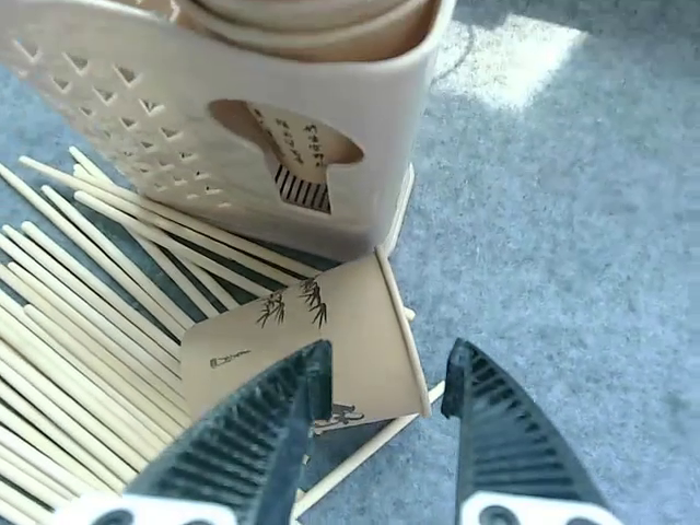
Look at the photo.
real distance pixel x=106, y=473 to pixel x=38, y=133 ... 19 centimetres
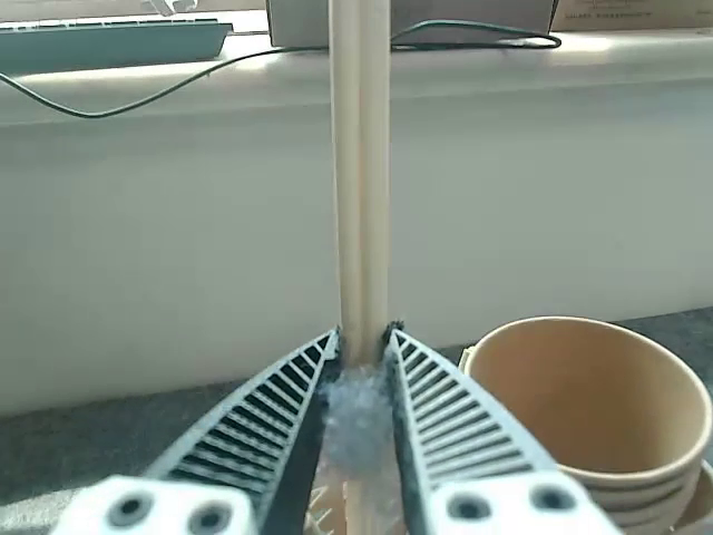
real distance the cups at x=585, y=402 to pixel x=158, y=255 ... 33 centimetres
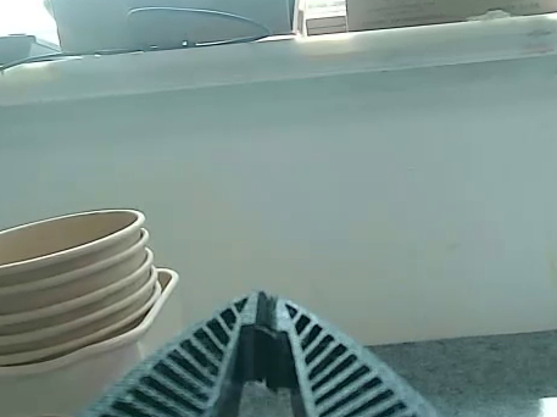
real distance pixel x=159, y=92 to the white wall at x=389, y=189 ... 21 centimetres
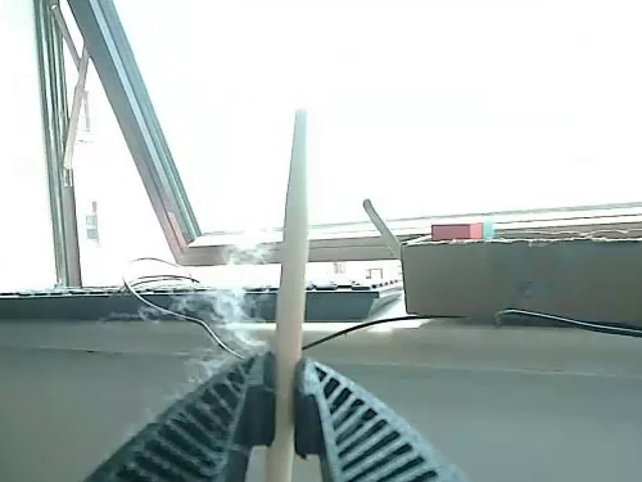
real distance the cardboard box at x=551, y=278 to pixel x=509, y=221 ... 43 centimetres
